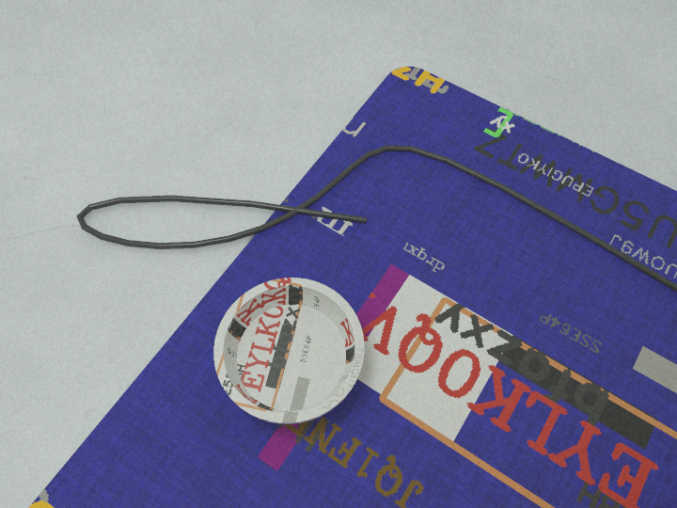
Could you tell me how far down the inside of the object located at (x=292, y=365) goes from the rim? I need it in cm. About 1.3 centimeters.
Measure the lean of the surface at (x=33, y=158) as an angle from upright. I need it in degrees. About 90 deg.
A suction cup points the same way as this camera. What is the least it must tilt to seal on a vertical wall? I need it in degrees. About 63 deg.
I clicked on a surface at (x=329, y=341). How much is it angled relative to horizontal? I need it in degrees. About 0 deg.
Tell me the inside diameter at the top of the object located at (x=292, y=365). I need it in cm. About 5.4 centimeters.
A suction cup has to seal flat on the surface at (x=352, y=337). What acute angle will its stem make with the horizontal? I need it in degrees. About 17 deg.
